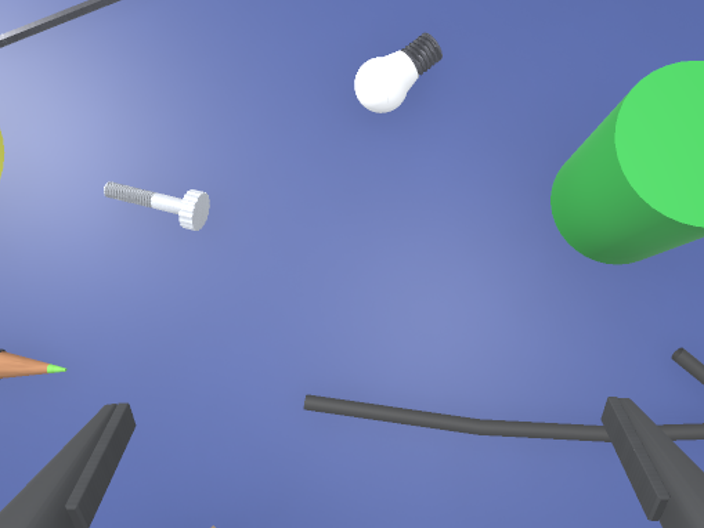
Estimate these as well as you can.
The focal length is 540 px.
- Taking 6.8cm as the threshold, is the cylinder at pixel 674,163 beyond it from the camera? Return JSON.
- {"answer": true}
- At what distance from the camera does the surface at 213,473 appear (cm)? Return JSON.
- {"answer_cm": 19.1}
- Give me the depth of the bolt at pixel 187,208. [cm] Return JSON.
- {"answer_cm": 19.2}
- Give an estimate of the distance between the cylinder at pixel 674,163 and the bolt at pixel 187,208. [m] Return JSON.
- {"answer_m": 0.151}
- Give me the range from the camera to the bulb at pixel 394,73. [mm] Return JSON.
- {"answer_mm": 190}
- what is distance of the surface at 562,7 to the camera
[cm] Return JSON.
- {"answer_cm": 20.9}
